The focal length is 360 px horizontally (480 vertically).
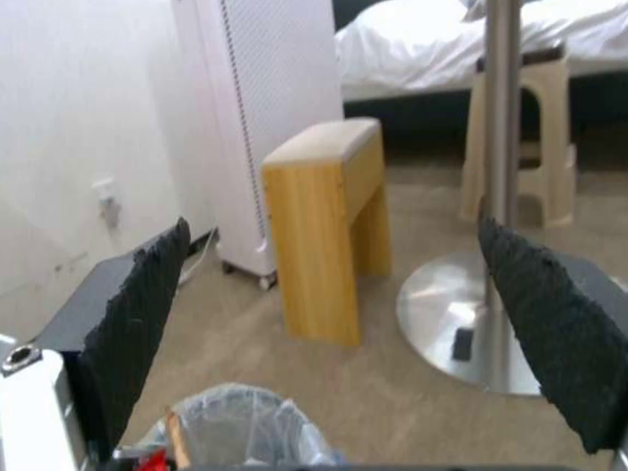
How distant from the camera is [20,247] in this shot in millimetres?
1147

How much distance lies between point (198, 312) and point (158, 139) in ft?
1.97

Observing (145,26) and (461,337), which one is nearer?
(461,337)

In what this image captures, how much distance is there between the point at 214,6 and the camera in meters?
1.06

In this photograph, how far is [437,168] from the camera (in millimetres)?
2049

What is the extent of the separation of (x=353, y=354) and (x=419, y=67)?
1424mm

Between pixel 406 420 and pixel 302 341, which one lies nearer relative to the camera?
pixel 406 420

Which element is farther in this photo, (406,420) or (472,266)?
(472,266)

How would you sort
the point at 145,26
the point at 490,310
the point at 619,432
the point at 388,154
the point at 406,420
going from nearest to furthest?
the point at 619,432
the point at 406,420
the point at 490,310
the point at 145,26
the point at 388,154

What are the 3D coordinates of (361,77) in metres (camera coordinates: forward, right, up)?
(2.142, 0.283, 0.720)

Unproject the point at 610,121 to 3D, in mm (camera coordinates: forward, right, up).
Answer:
(1531, 1264, 365)

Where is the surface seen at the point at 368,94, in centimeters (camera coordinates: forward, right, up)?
(216.8, 32.6, 64.8)

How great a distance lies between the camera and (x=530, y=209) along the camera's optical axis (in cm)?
138.5

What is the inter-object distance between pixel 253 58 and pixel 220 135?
23.7 centimetres

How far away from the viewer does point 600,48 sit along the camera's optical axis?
4.719ft

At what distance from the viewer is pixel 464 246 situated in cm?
128.7

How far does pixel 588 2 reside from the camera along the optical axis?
56.72 inches

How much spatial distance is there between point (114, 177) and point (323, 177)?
0.95 meters

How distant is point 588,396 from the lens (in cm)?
8.2

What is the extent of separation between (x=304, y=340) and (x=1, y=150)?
1060 millimetres

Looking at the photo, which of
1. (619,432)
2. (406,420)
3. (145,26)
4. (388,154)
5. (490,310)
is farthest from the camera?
(388,154)

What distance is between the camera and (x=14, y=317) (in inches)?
45.30

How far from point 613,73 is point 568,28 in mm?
231
